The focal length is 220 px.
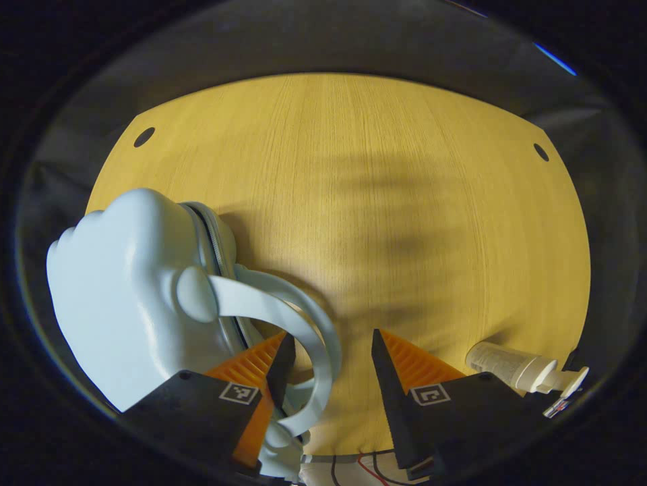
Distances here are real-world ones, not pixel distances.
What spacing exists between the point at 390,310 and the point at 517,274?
0.213m

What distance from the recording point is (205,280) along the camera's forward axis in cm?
11.5

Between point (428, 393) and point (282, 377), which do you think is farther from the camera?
point (282, 377)

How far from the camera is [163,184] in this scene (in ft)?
0.842

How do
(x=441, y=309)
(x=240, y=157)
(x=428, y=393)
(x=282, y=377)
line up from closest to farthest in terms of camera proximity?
1. (x=428, y=393)
2. (x=282, y=377)
3. (x=441, y=309)
4. (x=240, y=157)

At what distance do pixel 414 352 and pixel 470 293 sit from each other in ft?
0.558

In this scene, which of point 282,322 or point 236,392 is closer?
point 236,392

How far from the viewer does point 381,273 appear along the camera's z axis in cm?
22.1

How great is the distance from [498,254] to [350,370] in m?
0.255

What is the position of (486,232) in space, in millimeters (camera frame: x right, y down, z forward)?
(217, -18, 228)

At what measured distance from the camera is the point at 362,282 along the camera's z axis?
219 millimetres

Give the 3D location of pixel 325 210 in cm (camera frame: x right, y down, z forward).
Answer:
(0.2, -4.0, 23.7)

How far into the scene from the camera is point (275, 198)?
24.1cm

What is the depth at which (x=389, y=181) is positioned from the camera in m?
0.244

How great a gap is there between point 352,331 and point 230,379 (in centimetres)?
15.5

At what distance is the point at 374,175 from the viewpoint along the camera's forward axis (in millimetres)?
247

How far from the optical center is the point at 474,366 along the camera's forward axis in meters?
0.164

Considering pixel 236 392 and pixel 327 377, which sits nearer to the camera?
pixel 236 392

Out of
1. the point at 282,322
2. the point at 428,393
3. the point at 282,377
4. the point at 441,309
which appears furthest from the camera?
the point at 441,309

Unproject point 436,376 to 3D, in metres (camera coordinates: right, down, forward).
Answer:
(0.053, 0.072, 0.073)

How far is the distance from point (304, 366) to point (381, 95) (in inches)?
17.94

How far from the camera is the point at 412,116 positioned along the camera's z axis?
26.8cm
